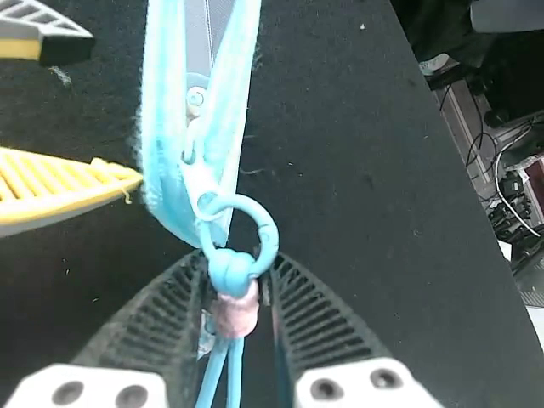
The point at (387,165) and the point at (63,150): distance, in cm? 29.7 cm
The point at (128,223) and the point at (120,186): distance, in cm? 19.9 cm
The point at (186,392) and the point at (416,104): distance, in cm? 41.8 cm
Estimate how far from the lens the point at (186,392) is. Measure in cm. 8.3 cm
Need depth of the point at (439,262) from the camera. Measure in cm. 40.4 cm
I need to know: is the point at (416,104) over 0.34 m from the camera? yes
